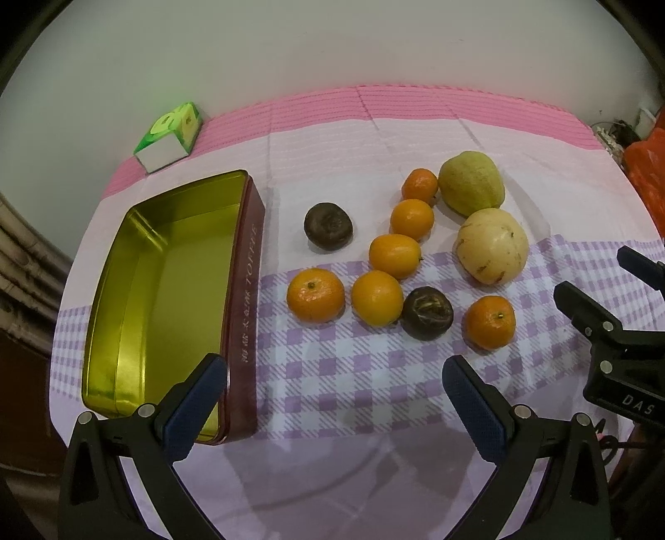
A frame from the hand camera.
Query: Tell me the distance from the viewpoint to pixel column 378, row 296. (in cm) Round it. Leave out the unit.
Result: 17
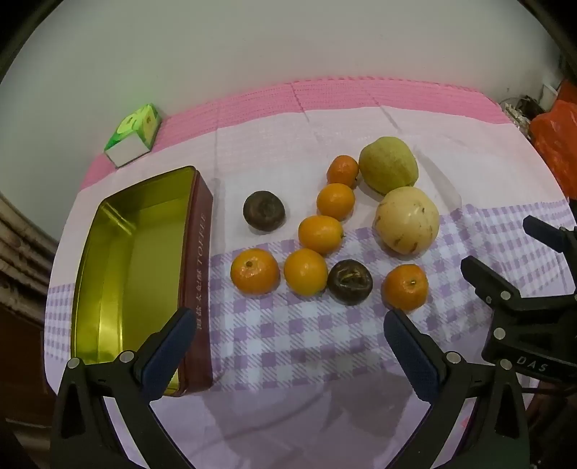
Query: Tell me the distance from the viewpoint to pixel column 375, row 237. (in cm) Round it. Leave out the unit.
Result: 21
